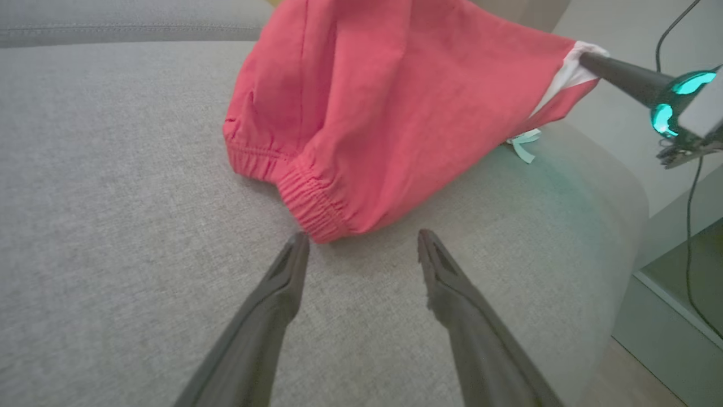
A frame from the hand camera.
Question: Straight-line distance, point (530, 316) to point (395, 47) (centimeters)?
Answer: Approx. 18cm

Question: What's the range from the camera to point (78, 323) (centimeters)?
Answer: Approx. 10cm

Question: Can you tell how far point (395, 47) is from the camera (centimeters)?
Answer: Approx. 12cm

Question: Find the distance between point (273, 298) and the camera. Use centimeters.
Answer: Approx. 8cm

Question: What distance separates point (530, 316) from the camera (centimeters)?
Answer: Approx. 18cm

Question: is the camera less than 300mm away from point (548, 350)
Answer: Yes

